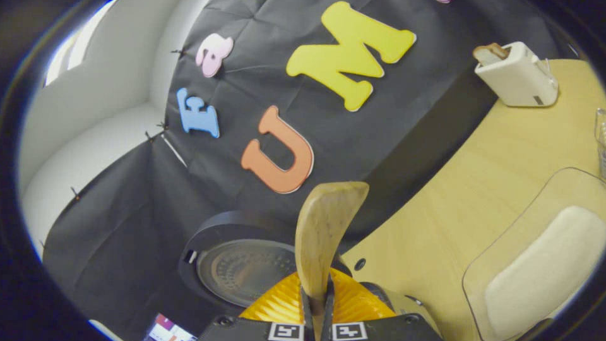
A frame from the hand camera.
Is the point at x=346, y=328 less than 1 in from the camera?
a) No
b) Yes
a

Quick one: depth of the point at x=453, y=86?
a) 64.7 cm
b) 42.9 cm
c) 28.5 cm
b

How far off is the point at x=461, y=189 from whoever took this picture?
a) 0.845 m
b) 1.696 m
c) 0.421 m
c

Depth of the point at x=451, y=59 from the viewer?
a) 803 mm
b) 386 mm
b

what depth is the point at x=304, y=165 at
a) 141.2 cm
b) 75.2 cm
b

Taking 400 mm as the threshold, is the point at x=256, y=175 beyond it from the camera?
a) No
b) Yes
b

